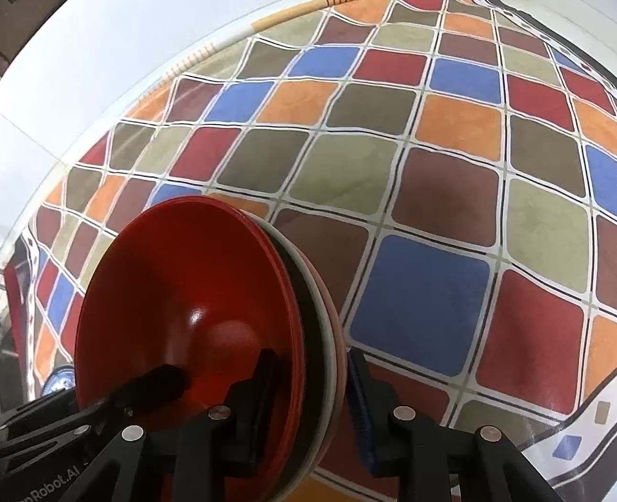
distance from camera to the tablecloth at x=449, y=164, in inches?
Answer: 7.0 in
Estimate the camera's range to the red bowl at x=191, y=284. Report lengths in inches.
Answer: 5.2 in
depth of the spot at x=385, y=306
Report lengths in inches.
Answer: 6.1 in
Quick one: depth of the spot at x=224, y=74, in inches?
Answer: 12.1 in
